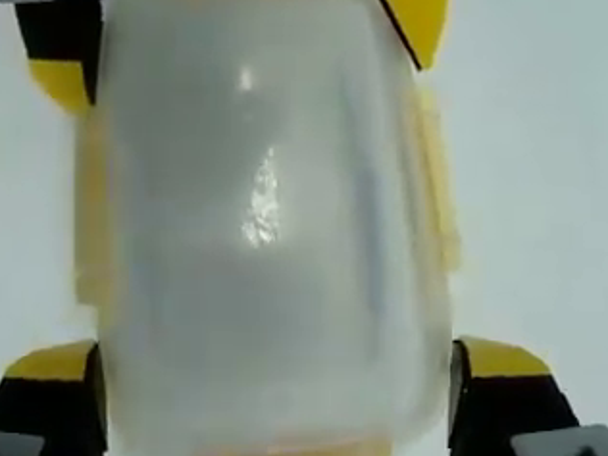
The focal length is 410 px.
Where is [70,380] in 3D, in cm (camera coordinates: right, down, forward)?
(-5.3, 3.9, 8.1)

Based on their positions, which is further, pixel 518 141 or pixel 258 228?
pixel 518 141

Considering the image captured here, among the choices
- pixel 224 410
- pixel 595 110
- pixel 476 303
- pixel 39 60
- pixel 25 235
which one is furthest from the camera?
pixel 595 110

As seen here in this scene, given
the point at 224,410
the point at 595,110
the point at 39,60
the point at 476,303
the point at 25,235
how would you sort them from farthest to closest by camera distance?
1. the point at 595,110
2. the point at 476,303
3. the point at 25,235
4. the point at 224,410
5. the point at 39,60

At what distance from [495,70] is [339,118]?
12.6cm

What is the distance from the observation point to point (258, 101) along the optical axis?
0.525ft

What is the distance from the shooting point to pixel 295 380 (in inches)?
6.04

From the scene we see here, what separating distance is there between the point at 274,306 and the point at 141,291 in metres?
0.054

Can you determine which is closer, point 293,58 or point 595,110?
point 293,58

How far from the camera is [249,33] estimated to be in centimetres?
16.0

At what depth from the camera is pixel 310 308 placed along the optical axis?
0.156 meters

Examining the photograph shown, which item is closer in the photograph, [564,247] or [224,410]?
[224,410]

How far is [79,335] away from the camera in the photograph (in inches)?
6.81

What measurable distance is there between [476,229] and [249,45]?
147 mm

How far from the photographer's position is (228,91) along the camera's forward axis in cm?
15.8

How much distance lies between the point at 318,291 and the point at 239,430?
66 mm

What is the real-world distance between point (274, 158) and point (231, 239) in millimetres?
36

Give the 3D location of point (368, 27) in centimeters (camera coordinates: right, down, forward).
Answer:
(3.1, -8.9, 16.7)

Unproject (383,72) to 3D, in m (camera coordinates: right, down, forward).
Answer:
(0.036, -0.068, 0.168)

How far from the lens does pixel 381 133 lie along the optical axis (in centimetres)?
16.7

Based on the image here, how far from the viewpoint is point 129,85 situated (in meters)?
0.149

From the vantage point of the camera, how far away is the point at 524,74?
22.0cm

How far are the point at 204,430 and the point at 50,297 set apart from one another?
99 millimetres
